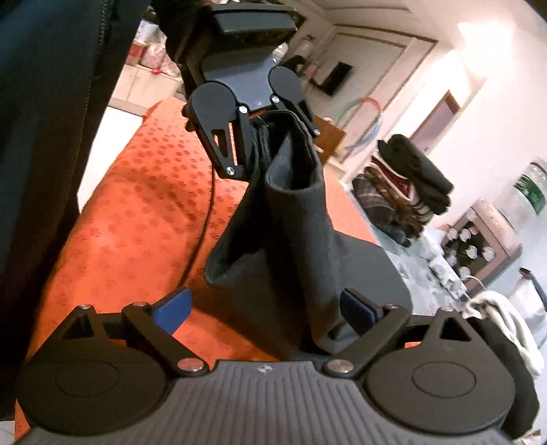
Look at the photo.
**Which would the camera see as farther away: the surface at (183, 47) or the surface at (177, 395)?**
the surface at (183, 47)

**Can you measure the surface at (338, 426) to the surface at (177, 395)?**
34 mm

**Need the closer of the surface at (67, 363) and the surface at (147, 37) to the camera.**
the surface at (67, 363)

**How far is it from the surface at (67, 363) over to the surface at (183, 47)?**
239 mm

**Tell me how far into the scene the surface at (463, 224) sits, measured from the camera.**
810 mm

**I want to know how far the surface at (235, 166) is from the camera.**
213 mm

